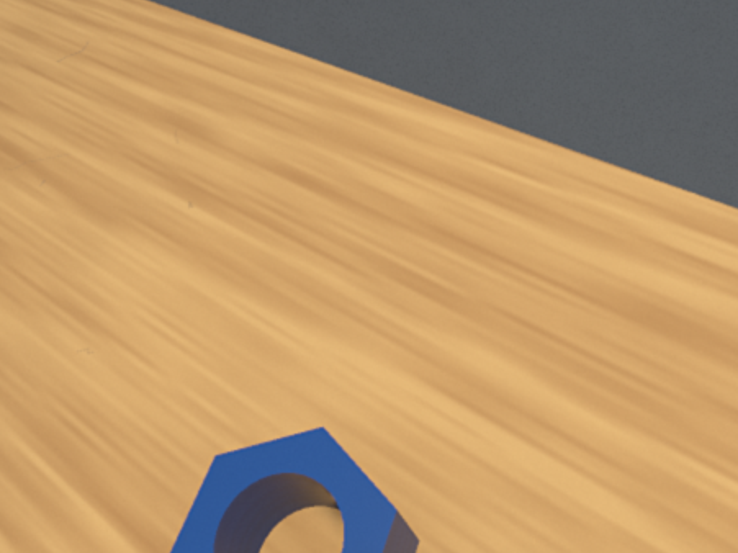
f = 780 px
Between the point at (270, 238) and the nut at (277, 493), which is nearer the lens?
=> The nut at (277, 493)
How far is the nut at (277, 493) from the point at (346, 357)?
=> 3.8 centimetres
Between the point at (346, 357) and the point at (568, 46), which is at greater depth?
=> The point at (568, 46)
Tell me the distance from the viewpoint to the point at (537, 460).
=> 15.5 centimetres
